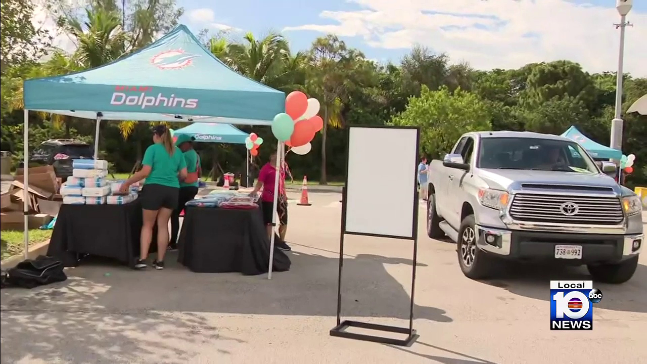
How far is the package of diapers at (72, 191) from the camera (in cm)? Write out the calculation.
Edges: (59, 190), (82, 190)
True size ≈ 29.6 cm
Apparent size = 82 - 59 = 23 px
Focal length ≈ 560 px
Distance = focal length · true size / apparent size = 560 · 29.6 / 23 = 720.7 cm
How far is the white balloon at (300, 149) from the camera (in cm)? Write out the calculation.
Edges: (290, 150), (311, 144)
True size ≈ 36.1 cm
Apparent size = √((311 - 290)² + (150 - 144)²) = 22 px
Distance = focal length · true size / apparent size = 560 · 36.1 / 22 = 918.9 cm
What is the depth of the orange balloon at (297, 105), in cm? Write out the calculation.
Edges: (294, 90), (294, 120)
True size ≈ 38.5 cm
Apparent size = 120 - 90 = 30 px
Distance = focal length · true size / apparent size = 560 · 38.5 / 30 = 718.7 cm
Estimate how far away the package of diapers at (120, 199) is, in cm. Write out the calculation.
Edges: (106, 200), (135, 198)
True size ≈ 38.0 cm
Apparent size = √((135 - 106)² + (200 - 198)²) = 29 px
Distance = focal length · true size / apparent size = 560 · 38.0 / 29 = 733.8 cm
